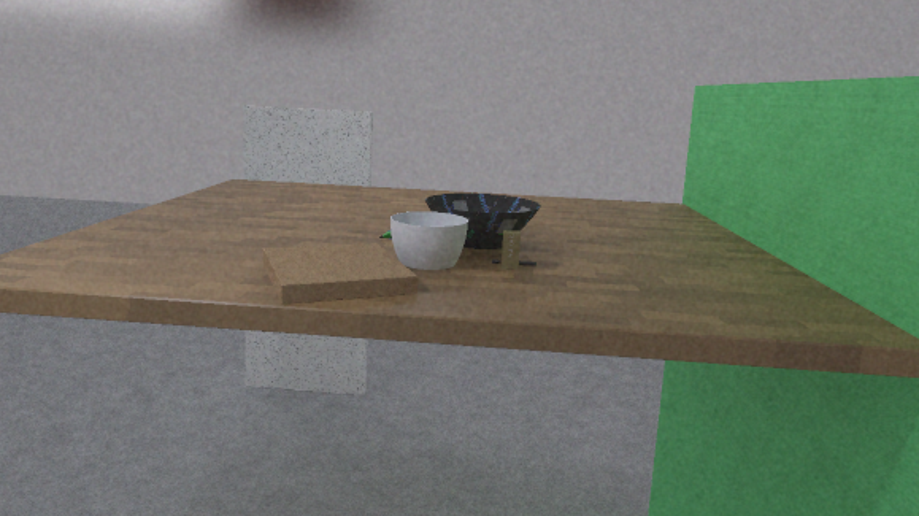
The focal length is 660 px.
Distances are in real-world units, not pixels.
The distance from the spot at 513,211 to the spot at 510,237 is 7.8 inches.
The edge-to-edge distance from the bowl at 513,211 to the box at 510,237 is 1.9 inches.
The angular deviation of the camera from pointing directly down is 76 deg.
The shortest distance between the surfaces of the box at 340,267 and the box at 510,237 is 5.8 inches.
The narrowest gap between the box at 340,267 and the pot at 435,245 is 0.6 inches.
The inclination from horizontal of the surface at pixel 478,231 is 52 deg.
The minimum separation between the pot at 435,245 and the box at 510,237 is 1.9 inches.
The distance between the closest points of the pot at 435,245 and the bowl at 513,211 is 0.4 inches.
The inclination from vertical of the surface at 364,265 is 90 deg.
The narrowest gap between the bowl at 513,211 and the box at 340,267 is 4.3 inches.
